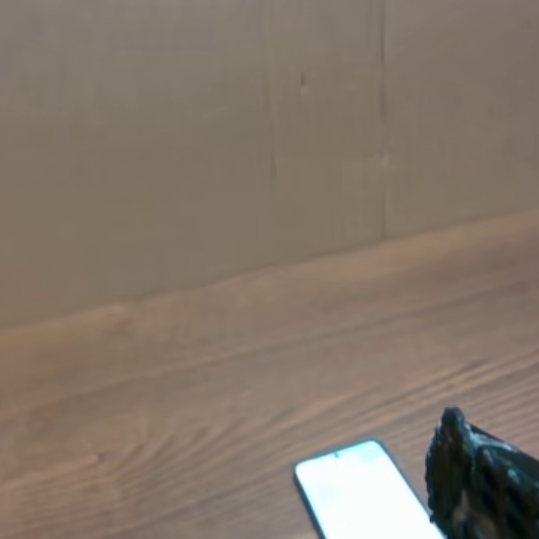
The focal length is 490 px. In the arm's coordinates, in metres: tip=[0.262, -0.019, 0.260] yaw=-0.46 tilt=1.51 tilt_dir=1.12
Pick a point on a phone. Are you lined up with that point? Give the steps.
Phone: at (363, 502)
Going straight down, the gripper lands: below the image
Error right in the image ≈ 0.074 m
Error up in the image ≈ 0.156 m
Image right, in the arm's axes = (cos(yaw), sin(yaw)) = (cos(-0.46), sin(-0.46)) = (0.896, -0.444)
Image up, in the arm's axes = (-sin(yaw), cos(yaw)) = (0.444, 0.896)
Move = error right * image right + error up * image up = 0.074 * (0.896, -0.444) + 0.156 * (0.444, 0.896) = (0.136, 0.107) m
Goal = tip + move = (0.262, -0.019) + (0.136, 0.107) = (0.398, 0.088) m
Distance to move = sqrt(0.136^2 + 0.107^2) = 0.173 m
Lined up (within 0.02 m)? 0.173 >= 0.02, so no
